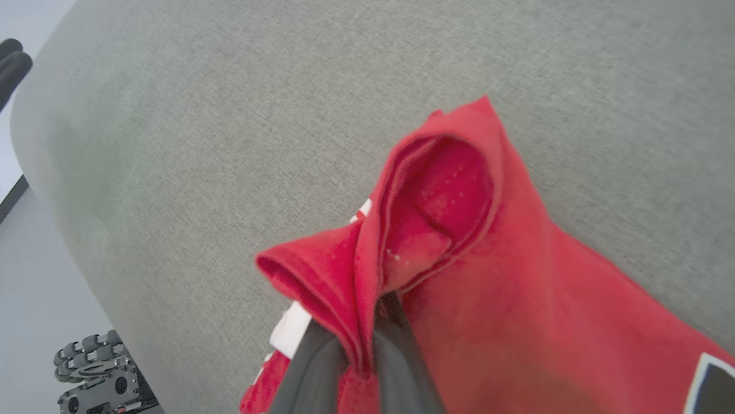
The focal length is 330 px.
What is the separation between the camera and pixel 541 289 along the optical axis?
0.138 meters

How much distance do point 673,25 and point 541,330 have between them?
0.580 feet

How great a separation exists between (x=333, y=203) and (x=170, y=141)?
15.4 cm

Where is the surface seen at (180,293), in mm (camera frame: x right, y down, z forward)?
(-129, 61, 222)

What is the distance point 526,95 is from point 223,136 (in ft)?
0.638

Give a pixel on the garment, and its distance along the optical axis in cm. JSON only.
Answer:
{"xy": [531, 311], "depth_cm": 13.8}

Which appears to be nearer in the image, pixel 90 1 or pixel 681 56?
pixel 681 56

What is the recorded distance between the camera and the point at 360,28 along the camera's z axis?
224mm

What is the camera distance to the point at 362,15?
0.227 meters

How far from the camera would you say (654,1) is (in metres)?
0.183

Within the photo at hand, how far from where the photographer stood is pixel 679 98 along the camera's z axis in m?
0.162

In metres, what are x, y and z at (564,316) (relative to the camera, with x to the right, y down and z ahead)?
(0.081, 0.045, 0.137)

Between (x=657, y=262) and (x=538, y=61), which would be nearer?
(x=657, y=262)

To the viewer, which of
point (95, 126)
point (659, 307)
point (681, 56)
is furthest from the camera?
point (95, 126)

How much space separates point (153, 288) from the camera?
235mm

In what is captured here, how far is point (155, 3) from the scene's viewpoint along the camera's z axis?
316mm

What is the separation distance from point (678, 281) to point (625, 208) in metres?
0.037

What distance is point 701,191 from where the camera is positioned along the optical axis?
0.484ft
